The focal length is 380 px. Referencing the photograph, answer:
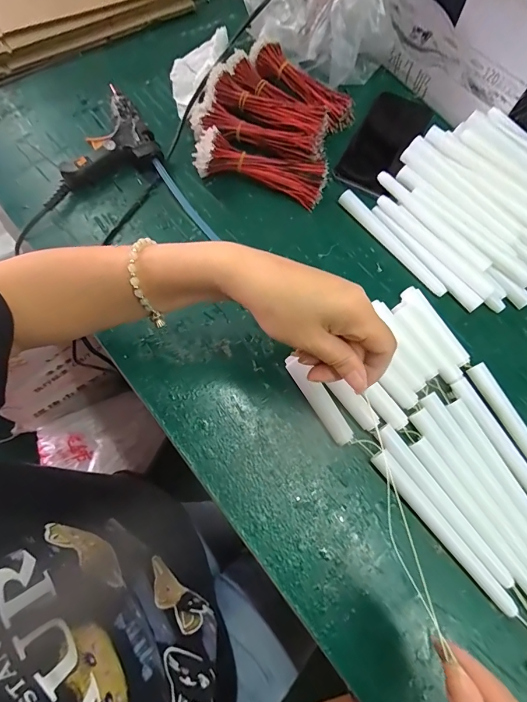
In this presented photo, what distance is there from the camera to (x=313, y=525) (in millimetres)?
313

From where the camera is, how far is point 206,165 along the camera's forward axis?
403 millimetres

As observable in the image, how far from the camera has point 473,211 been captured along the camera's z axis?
0.40m

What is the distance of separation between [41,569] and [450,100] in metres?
0.60

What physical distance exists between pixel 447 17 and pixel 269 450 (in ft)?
1.58

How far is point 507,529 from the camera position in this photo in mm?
311

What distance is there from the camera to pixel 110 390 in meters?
1.03

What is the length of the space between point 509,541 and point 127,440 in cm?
84.7

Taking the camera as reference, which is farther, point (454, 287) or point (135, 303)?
point (454, 287)

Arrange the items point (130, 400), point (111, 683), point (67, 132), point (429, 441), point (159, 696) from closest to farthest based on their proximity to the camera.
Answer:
point (111, 683)
point (159, 696)
point (429, 441)
point (67, 132)
point (130, 400)

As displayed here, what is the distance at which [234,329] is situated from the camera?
0.37 metres

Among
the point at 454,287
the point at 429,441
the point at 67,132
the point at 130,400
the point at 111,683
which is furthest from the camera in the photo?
the point at 130,400

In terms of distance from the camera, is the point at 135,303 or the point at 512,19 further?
the point at 512,19

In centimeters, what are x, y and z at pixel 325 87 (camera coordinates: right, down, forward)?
(7.2, -30.9, 44.7)

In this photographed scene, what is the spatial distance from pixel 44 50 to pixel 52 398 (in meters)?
0.72

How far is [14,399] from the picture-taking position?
32.72 inches

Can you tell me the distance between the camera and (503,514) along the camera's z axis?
0.31 meters

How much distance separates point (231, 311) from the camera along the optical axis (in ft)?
1.23

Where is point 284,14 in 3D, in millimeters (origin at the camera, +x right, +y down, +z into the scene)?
(24, -379, 430)

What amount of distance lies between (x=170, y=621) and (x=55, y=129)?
0.56 meters

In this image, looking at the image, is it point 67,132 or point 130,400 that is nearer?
point 67,132

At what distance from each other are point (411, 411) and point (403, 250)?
17.4 cm

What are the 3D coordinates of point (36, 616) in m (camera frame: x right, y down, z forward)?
(-0.125, 0.146, 0.210)
